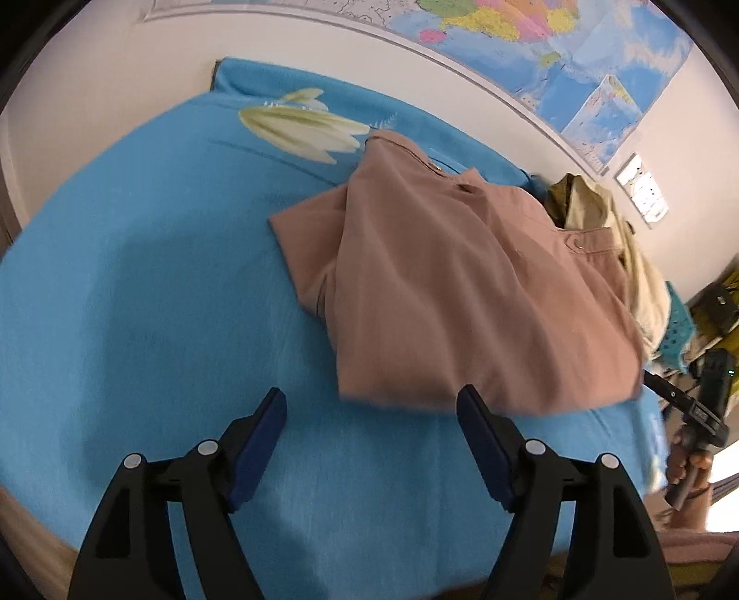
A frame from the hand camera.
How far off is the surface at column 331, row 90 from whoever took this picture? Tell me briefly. About 29.4cm from the camera.
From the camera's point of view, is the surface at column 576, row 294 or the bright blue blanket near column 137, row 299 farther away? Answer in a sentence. I'd go with the surface at column 576, row 294.
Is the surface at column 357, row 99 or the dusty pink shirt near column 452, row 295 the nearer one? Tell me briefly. The dusty pink shirt near column 452, row 295, it seems.
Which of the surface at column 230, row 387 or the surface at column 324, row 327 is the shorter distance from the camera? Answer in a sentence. Pretty sure it's the surface at column 230, row 387.
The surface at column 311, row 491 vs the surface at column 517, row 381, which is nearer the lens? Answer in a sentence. Pretty sure it's the surface at column 311, row 491.
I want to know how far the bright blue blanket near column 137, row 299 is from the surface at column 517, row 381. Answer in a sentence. I get 19.3cm.
